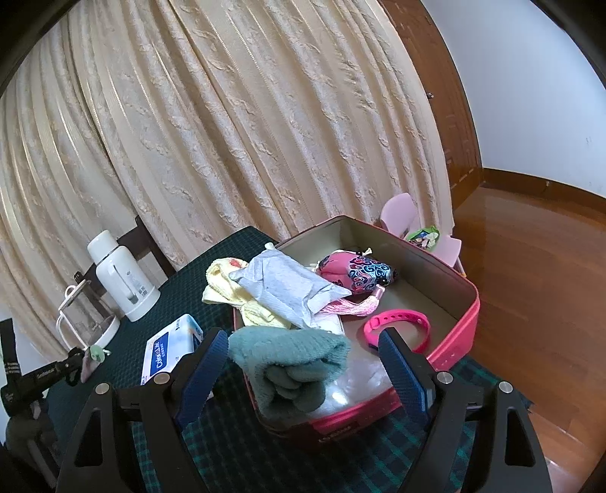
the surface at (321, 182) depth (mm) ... 811
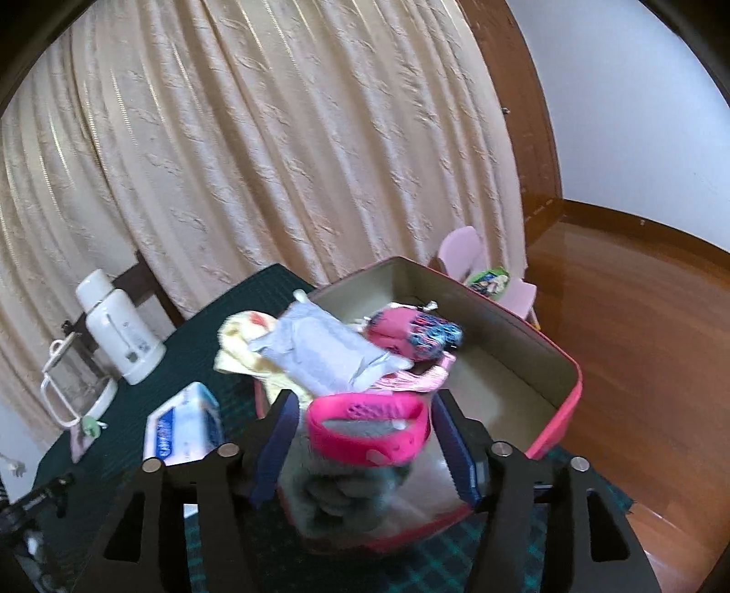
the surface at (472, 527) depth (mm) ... 127
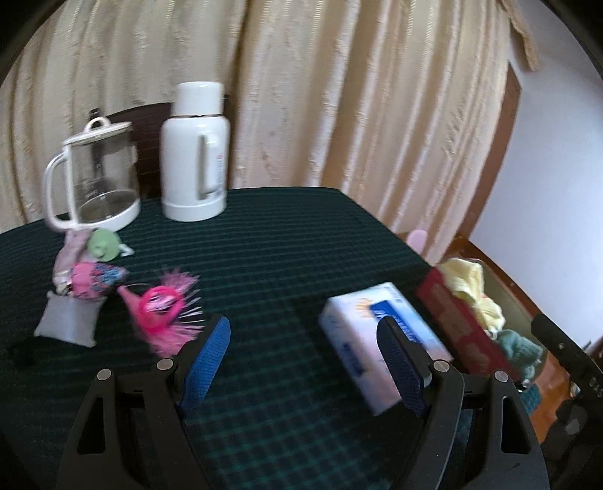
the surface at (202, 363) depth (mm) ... 77
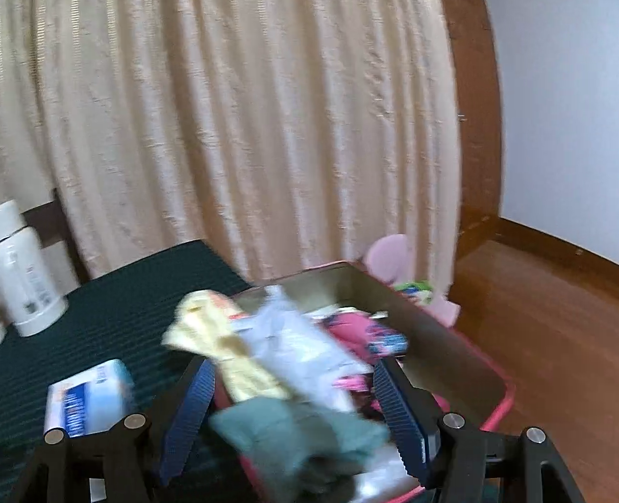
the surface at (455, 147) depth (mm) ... 1157
